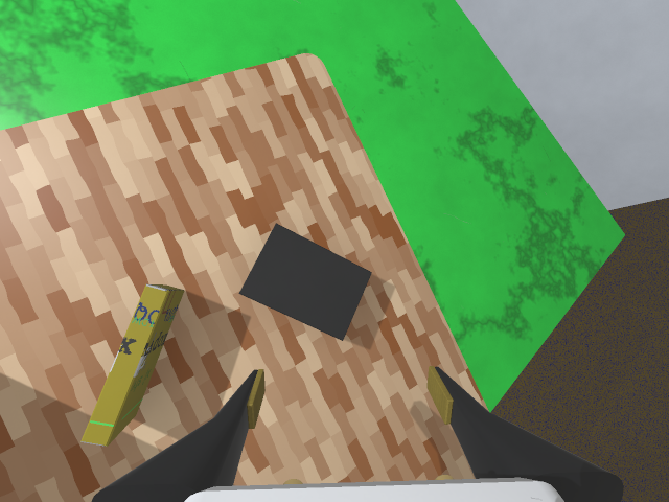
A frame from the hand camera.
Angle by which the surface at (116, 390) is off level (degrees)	0
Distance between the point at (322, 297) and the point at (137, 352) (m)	0.115
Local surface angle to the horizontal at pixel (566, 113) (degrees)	90
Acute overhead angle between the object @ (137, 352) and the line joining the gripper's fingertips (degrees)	73
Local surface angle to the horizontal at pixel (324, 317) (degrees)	0
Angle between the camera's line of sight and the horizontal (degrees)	74
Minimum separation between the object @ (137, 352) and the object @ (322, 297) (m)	0.038
